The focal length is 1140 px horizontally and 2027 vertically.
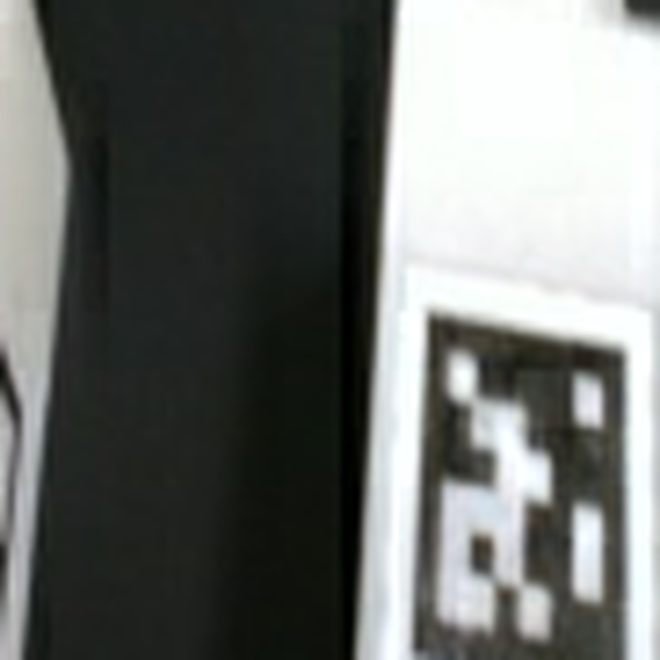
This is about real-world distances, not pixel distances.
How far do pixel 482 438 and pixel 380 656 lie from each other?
15 mm

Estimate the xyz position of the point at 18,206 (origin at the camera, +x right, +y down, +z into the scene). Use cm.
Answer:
(-3.3, -0.7, 12.9)

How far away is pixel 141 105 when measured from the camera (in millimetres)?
153

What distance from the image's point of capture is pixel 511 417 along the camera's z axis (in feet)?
0.351

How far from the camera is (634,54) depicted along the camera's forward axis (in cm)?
12.0

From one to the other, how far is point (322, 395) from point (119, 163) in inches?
1.25

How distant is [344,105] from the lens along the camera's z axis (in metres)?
0.154

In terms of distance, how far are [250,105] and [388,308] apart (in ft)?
0.159

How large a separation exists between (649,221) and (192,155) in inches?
2.48

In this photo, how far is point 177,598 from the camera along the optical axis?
0.136 metres

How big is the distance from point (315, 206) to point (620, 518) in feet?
0.188

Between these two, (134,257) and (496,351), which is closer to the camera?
(496,351)

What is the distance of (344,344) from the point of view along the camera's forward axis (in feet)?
0.474

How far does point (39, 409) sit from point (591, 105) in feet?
0.218

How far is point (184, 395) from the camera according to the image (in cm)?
14.2

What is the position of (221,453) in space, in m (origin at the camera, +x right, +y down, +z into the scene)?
(-0.013, 0.008, 0.140)

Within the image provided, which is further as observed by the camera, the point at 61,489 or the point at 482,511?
the point at 61,489

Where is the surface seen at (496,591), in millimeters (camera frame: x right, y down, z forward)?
(15, 13, 102)

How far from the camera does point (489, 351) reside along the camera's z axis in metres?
0.109

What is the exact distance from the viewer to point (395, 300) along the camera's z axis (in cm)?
11.1
